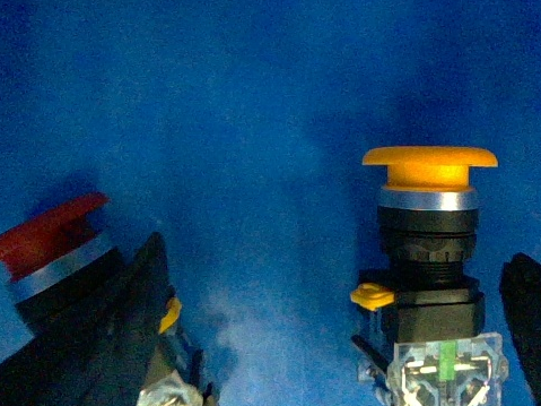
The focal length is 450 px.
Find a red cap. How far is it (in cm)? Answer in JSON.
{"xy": [53, 233], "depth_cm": 13.6}
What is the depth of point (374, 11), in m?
0.182
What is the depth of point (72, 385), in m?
0.065
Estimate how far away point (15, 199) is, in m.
0.159
